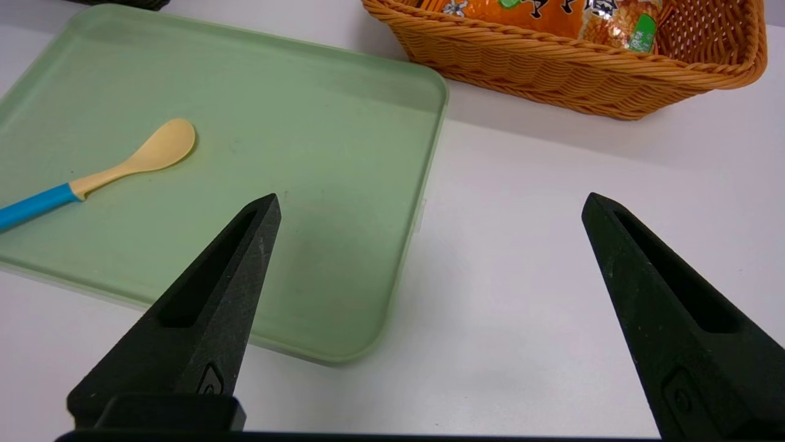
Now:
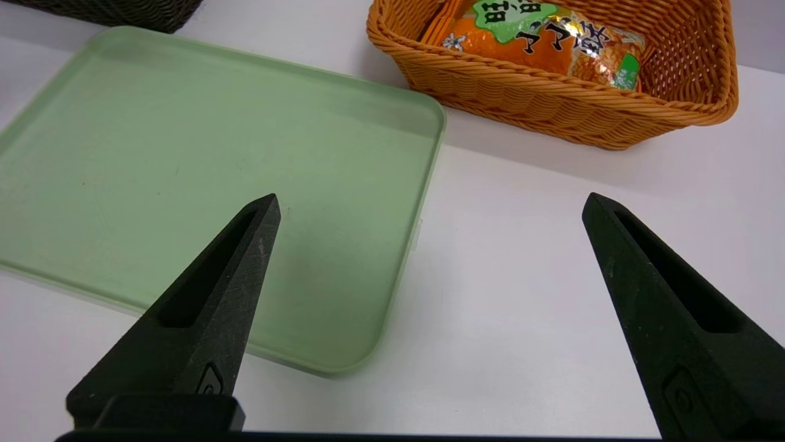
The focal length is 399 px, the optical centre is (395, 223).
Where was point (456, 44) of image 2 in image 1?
[458, 10]
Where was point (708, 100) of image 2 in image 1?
[732, 61]
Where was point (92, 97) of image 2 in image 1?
[77, 81]
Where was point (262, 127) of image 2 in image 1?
[255, 107]
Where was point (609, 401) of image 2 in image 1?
[625, 384]
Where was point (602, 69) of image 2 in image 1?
[616, 31]
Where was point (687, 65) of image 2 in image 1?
[708, 24]
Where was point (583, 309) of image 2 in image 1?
[597, 289]
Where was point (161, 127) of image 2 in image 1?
[150, 110]
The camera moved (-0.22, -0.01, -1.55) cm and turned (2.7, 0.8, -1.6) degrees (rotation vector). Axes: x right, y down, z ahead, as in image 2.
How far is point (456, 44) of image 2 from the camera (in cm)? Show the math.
Match in image 1: (458, 10)
Lens distortion: small
Corrected for the turn = (458, 10) rotated by (-2.7, -0.8, 1.6) degrees = (456, 36)
Shift in y = 36 - 44 = -8 px, too small to triangulate
Depth ~ 36.3 cm
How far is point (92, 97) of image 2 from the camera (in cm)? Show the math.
Match in image 1: (77, 81)
Lens distortion: small
Corrected for the turn = (77, 81) rotated by (-2.7, -0.8, 1.6) degrees = (77, 92)
Shift in x = 77 - 92 = -15 px
Pixels from centre = 77 - 395 = -318 px
Depth = (focal length * move right - pixels from centre * move ahead) / shift = (399 * (-0.22) - (-318) * (-1.55)) / (-15) = (-87.78 - 492.9) / (-15) = -580.68 / (-15) = 38.7 cm
